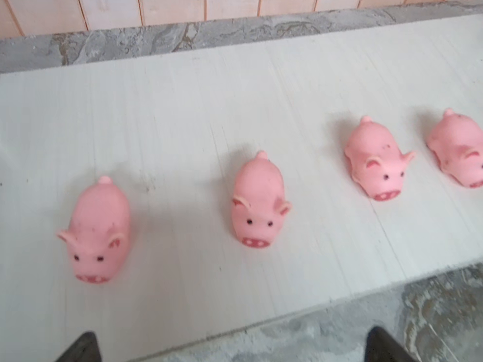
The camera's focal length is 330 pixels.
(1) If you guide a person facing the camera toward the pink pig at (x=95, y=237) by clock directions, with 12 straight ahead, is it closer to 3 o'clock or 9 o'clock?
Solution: 3 o'clock
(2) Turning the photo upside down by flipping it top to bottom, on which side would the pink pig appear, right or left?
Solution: left
